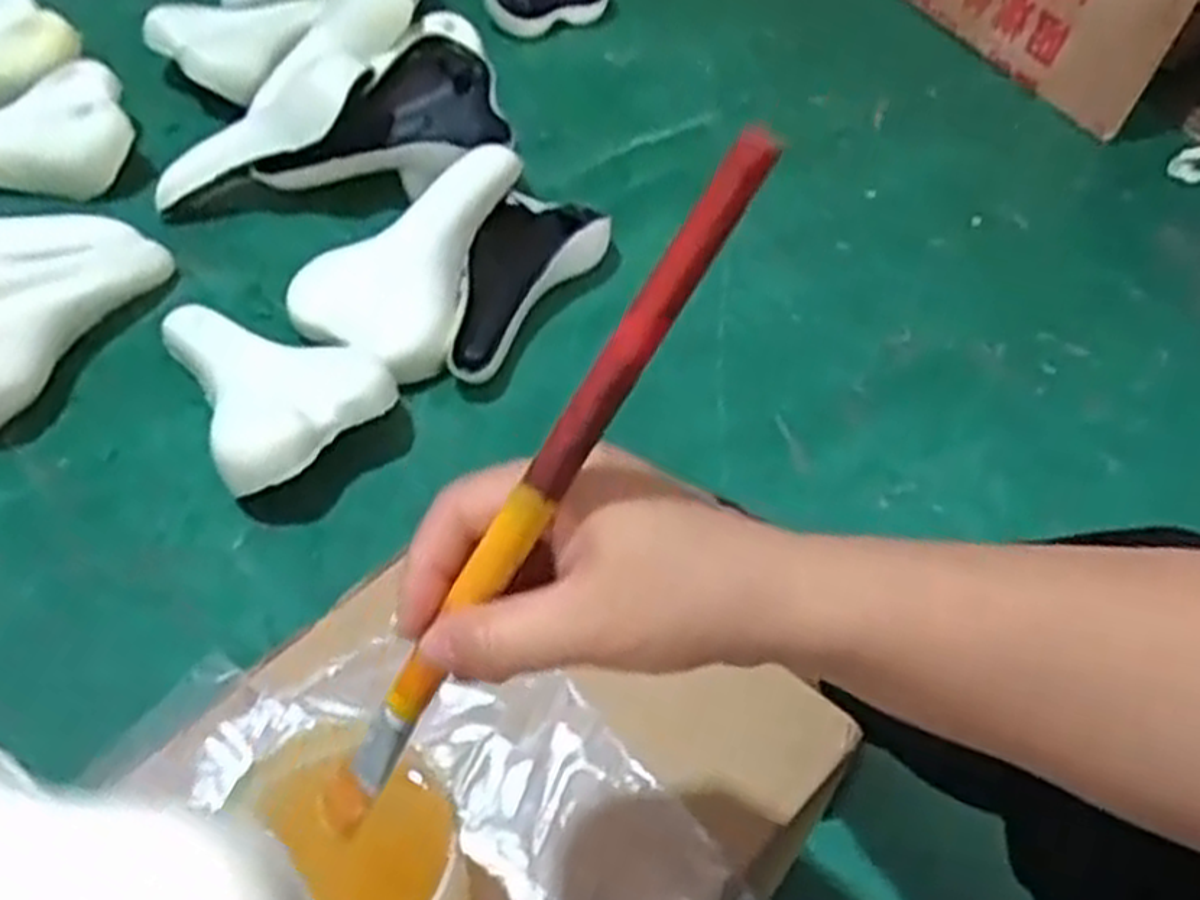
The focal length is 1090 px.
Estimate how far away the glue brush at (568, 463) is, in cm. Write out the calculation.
Opposite edges: (766, 130), (336, 818)
True span parallel to the image plane ≈ 24.5 cm
Span in the image = √((766 - 336)² + (818 - 130)²) = 811 px
Distance from the camera = focal length · true span / span in the image = 1090 · 24.5 / 811 = 32.9 cm
